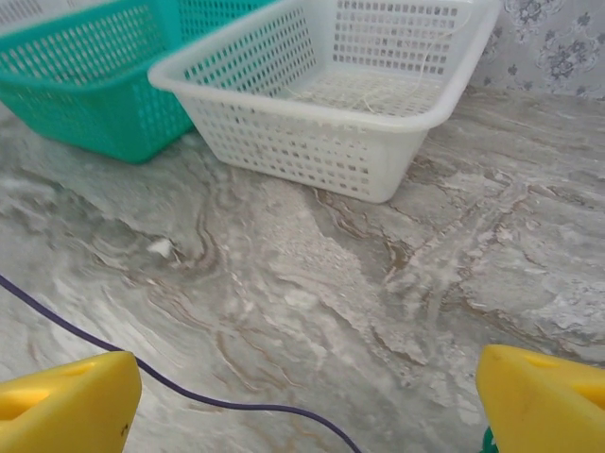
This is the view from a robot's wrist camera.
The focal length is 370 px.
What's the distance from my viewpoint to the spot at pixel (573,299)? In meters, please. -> Somewhere near 0.253 m.
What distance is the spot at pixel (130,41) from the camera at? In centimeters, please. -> About 57.3 cm from the camera.
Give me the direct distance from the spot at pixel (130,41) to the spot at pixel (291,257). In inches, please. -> It's about 19.4 in.
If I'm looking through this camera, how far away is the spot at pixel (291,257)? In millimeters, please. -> 298 mm.
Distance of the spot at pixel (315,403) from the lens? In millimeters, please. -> Roughly 214 mm from the viewpoint.
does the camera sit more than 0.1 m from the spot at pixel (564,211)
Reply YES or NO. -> YES
